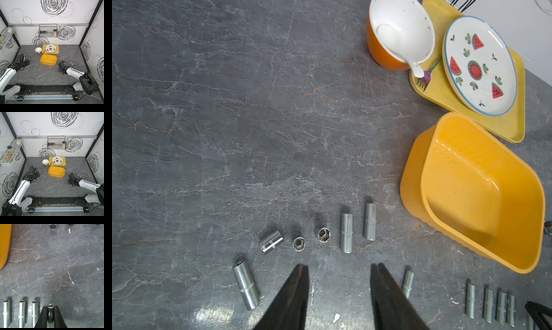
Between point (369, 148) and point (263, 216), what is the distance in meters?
0.178

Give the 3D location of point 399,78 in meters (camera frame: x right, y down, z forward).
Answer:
(0.123, -0.147, 0.331)

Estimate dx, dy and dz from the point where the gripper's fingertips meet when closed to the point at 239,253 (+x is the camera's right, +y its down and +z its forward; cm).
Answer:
(-11.2, 4.6, 12.7)

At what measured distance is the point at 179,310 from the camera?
198mm

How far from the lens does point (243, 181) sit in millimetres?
234

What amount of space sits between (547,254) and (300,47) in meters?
0.622

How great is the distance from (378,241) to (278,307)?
23.2 centimetres

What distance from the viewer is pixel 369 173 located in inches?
11.20

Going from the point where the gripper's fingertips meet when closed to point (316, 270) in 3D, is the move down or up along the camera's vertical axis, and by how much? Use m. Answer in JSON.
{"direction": "down", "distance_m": 0.078}

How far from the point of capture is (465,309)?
295 mm

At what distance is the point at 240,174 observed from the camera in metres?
0.235

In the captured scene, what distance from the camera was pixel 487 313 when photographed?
0.300 m

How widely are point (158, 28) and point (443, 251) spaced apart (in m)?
0.497

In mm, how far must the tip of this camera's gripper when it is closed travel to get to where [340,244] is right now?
166

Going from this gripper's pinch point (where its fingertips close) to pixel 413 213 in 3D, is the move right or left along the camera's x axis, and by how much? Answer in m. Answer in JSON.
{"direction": "right", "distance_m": 0.118}

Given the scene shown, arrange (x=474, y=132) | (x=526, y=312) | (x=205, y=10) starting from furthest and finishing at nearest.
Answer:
1. (x=526, y=312)
2. (x=474, y=132)
3. (x=205, y=10)

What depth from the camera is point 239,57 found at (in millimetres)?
257

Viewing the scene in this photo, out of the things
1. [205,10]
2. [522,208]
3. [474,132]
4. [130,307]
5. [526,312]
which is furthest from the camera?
[526,312]

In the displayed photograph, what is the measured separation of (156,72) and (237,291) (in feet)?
0.851

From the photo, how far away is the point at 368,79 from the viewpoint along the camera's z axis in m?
0.311

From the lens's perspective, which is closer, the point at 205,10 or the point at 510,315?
the point at 205,10

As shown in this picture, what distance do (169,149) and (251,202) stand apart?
0.352ft

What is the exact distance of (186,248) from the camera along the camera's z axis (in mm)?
208

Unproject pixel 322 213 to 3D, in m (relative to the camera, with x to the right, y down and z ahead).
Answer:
(-0.012, 0.062, 0.255)

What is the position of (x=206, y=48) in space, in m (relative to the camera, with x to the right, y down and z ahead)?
(-0.161, -0.141, 0.247)

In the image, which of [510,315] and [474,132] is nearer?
[474,132]
